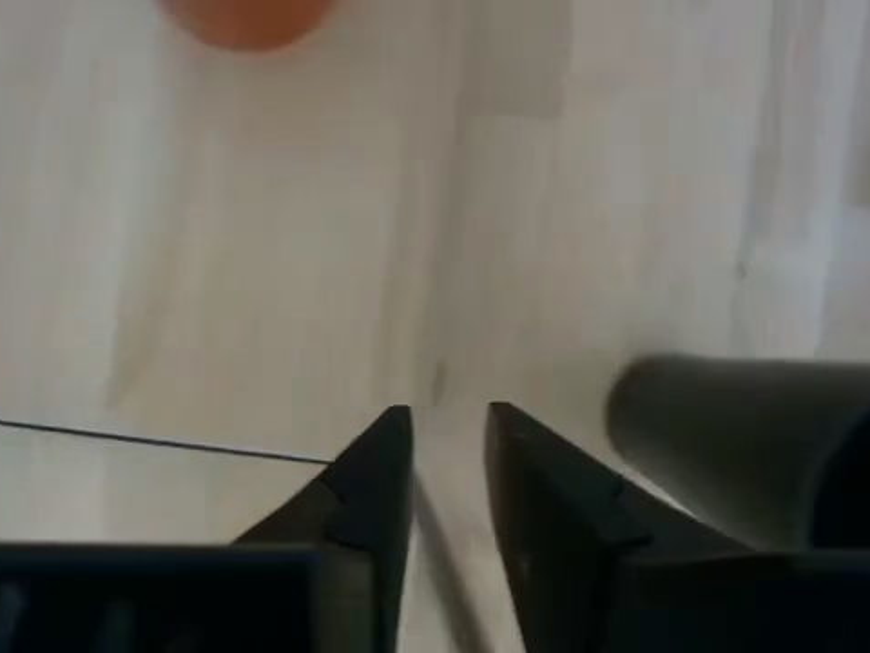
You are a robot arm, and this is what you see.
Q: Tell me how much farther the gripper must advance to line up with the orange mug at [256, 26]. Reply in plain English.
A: The forward offset of the orange mug at [256, 26] from the gripper's fingertips along the gripper's pointing direction is 6.6 in.
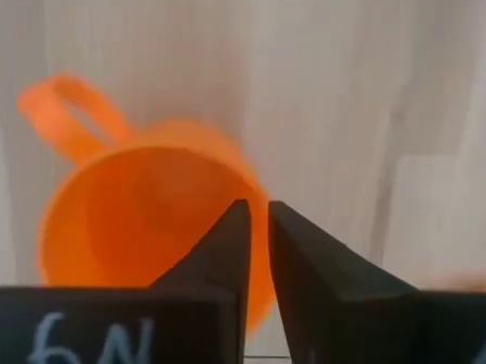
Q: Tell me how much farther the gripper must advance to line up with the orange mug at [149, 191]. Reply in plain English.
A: The forward offset of the orange mug at [149, 191] from the gripper's fingertips along the gripper's pointing direction is 2.9 in.
